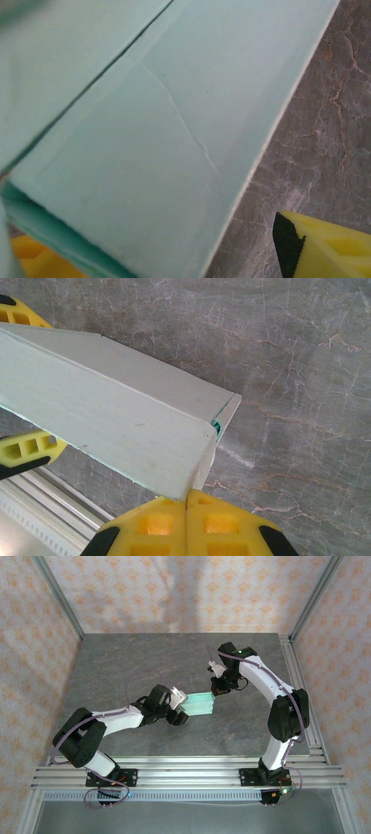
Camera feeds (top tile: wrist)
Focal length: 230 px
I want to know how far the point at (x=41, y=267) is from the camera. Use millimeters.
The depth is 61 millimeters.
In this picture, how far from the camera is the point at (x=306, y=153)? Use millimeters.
Maybe 168 millimeters.
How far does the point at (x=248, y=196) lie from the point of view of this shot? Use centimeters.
It's about 15.2 centimeters away.
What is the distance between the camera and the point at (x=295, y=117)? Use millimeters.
It's roughly 176 millimeters from the lens.
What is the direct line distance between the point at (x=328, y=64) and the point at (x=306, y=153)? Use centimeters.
roughly 8.9 centimeters
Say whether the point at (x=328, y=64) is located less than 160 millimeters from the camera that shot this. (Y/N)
N
